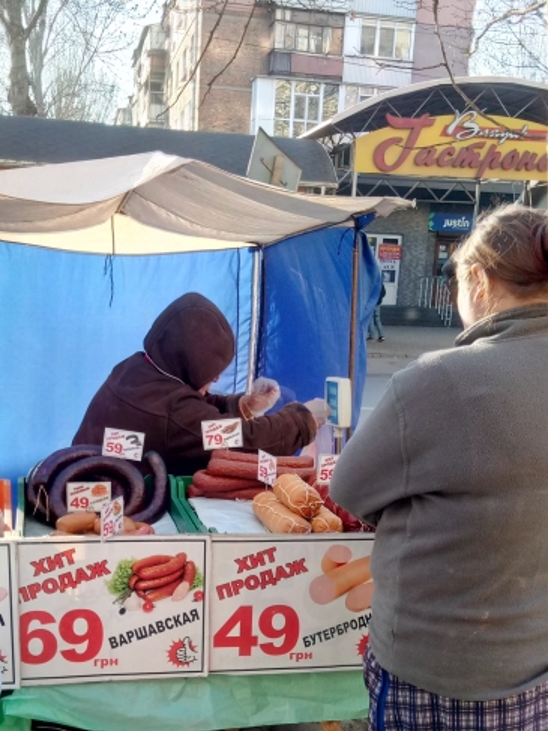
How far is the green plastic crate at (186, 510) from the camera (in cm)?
292.7
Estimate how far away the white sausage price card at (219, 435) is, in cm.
323.6
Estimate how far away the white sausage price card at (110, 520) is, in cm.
241.0
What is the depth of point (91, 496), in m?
2.77
